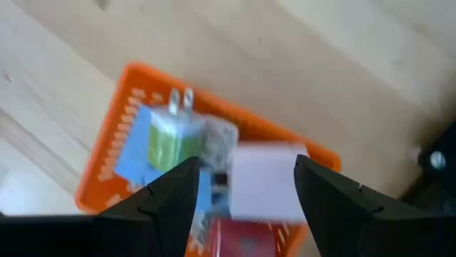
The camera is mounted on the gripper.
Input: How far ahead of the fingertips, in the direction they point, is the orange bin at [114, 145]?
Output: ~5.5 centimeters
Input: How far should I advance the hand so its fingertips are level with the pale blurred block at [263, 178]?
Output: ~1.4 centimeters
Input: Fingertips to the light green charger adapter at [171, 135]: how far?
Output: ~5.4 centimeters
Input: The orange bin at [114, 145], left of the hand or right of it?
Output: Left
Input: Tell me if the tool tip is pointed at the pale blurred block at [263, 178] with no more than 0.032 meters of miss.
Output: Yep
